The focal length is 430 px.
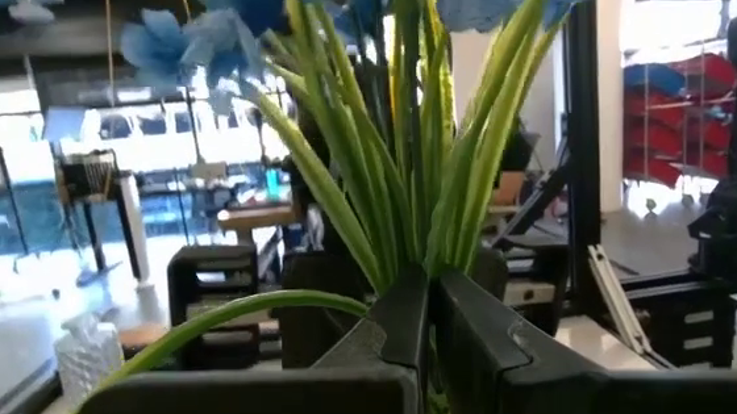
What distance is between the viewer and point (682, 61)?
11.546 feet

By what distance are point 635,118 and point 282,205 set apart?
11.593 feet

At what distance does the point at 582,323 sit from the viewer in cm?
57.7

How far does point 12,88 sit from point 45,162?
65.4 centimetres

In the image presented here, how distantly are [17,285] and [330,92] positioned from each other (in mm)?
4611

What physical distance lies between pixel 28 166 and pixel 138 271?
1.385m

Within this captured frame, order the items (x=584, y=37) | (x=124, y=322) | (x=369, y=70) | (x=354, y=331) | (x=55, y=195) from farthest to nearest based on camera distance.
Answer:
1. (x=55, y=195)
2. (x=124, y=322)
3. (x=584, y=37)
4. (x=369, y=70)
5. (x=354, y=331)

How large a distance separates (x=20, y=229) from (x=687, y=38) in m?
6.064

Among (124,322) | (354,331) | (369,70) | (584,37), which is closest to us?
(354,331)

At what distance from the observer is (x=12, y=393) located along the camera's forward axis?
6.895ft

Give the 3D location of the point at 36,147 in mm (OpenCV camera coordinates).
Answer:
(-2819, -502, 3747)

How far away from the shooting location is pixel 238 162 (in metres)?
3.813

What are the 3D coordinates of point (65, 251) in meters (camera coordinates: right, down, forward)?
(-2.665, 0.395, 3.860)

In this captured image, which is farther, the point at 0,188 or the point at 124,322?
the point at 0,188

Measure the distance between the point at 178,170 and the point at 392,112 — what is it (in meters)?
4.069

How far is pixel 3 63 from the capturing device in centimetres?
369.6

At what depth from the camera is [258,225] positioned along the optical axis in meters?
1.823

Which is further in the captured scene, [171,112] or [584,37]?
[171,112]

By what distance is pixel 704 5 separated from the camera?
351.2cm

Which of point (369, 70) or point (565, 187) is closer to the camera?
point (369, 70)

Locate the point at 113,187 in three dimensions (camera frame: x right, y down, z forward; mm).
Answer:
(-2043, -158, 3519)

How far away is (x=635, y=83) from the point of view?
3773mm

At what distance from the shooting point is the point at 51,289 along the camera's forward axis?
139.18 inches
